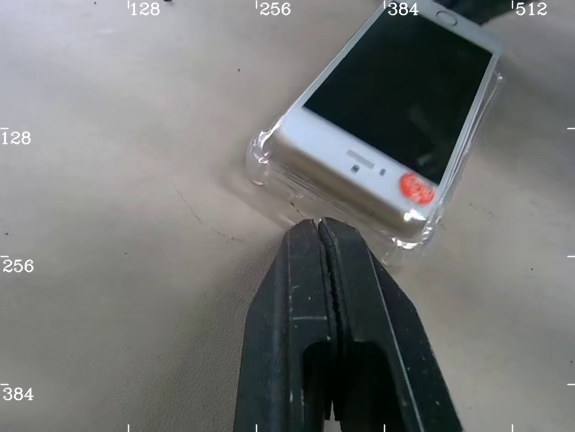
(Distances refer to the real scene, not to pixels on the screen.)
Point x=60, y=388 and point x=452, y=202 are 12.3 cm apart.
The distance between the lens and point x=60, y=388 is 7.7 cm.
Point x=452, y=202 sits 12.1 cm from the camera.
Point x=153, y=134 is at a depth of 11.4 cm.
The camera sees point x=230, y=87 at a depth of 12.8 cm.
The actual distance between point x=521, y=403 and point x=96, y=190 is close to 12.8 cm.
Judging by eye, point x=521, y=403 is 9.0 cm from the camera.
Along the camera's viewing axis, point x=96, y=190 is 10.1 cm out.
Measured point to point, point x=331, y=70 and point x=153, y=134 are 6.7 cm apart.
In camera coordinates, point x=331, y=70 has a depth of 13.0 cm.
